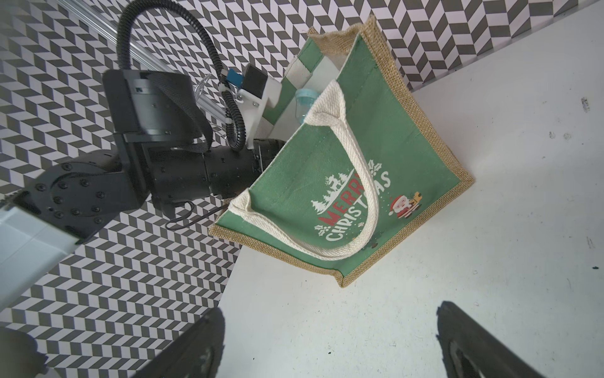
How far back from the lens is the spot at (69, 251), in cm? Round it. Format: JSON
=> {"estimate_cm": 21}
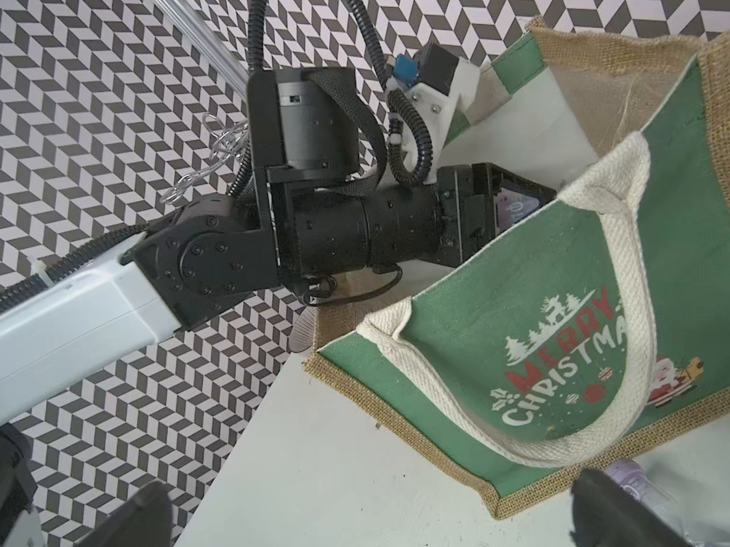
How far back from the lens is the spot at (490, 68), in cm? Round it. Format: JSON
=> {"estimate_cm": 33}
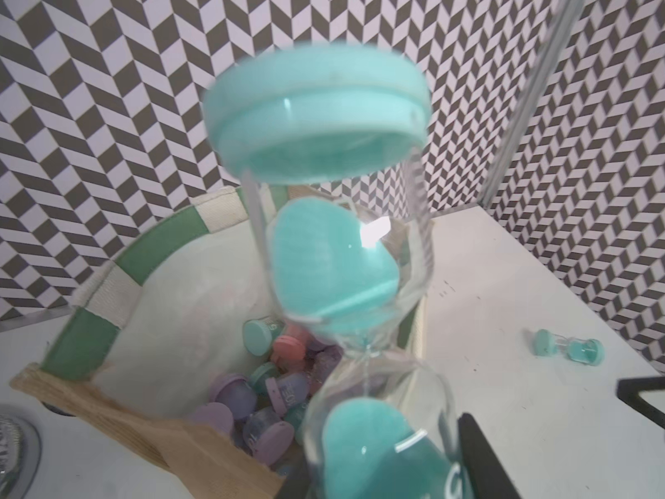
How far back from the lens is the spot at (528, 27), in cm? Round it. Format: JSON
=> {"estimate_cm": 50}
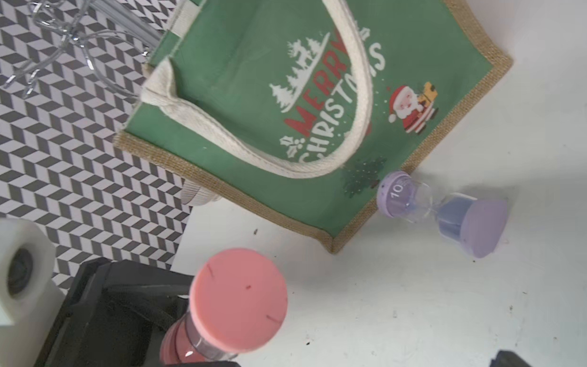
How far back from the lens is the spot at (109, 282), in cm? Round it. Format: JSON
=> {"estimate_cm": 19}
